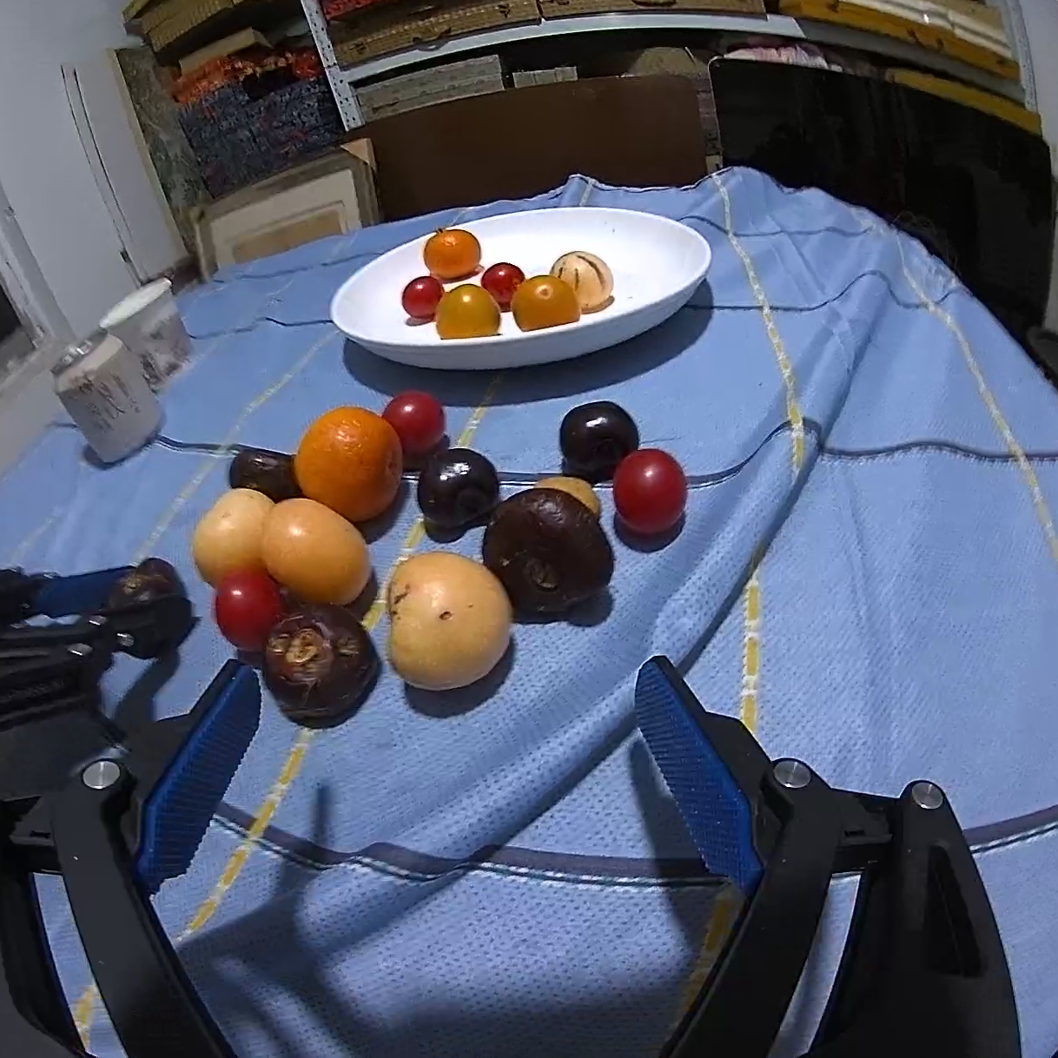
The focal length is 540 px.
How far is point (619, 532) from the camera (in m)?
0.192
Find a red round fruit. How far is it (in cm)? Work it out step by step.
Location: (651, 483)
Edges: (650, 448), (650, 534)
Apparent size = 534 - 448 = 86 px
Physical size: about 3.0 cm
Distance from the camera = focal length * physical size / apparent size = 540 * 3.0 / 86 = 18.8 cm
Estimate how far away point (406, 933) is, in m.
0.112
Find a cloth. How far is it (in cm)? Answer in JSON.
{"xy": [472, 871], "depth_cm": 12.2}
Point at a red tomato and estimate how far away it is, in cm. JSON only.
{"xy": [419, 420], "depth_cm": 23.4}
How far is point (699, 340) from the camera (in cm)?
26.8
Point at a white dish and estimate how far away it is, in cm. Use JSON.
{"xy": [656, 260], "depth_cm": 32.7}
